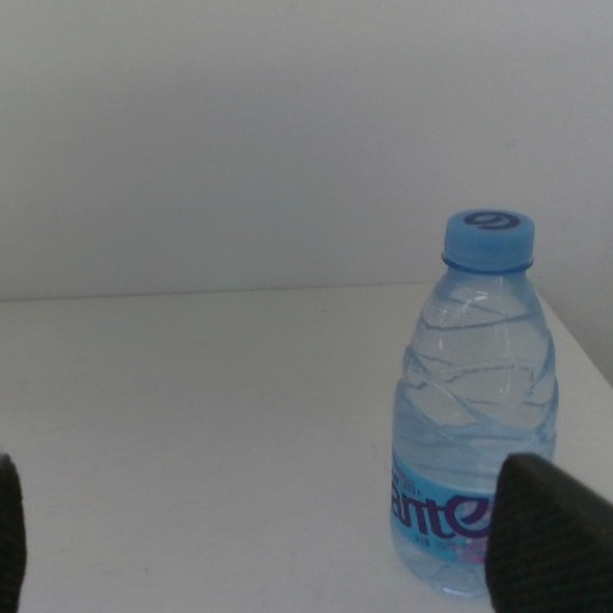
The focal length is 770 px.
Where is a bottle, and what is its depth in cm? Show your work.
Position in the image: (475, 397)
Endpoints: (396, 397), (556, 409)
Apparent size = sqrt((556 - 396)^2 + (409 - 397)^2) = 160 px
Physical size: about 6.1 cm
Distance from the camera = focal length * physical size / apparent size = 770 * 6.1 / 160 = 29.4 cm
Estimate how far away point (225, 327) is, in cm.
58.0
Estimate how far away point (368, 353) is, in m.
0.54
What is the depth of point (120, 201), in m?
0.62
